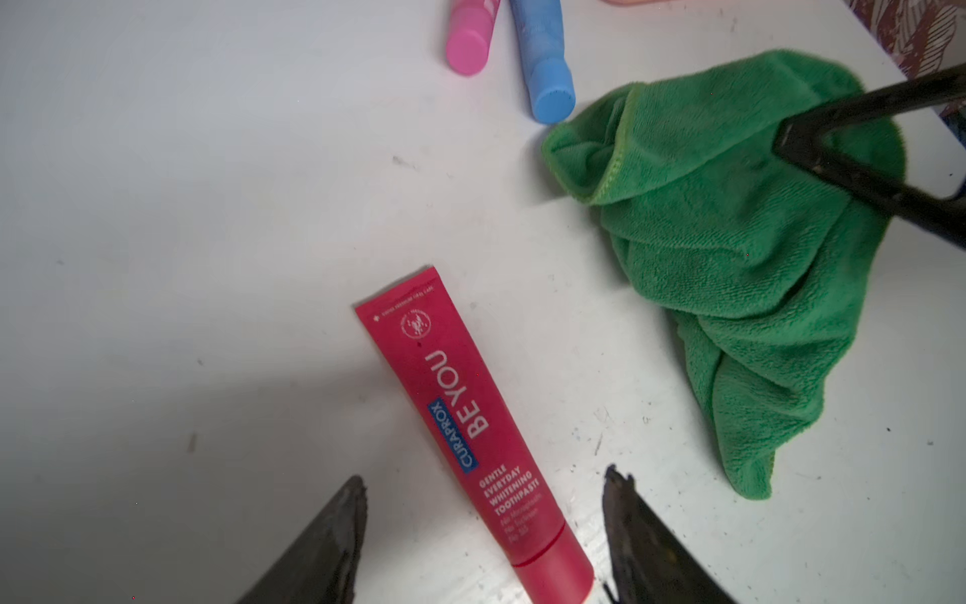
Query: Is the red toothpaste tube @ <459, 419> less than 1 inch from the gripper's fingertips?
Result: no
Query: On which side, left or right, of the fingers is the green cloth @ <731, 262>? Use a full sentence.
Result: Relative to the end effector, the green cloth @ <731, 262> falls on the right.
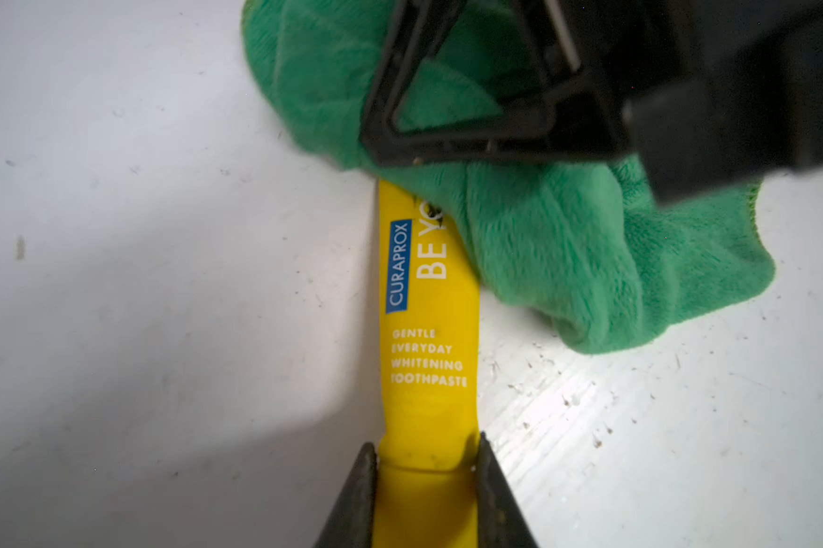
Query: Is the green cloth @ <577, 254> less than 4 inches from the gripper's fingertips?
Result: yes
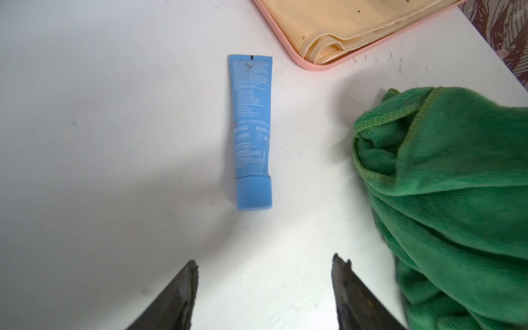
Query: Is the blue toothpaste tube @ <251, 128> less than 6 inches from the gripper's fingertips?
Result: yes
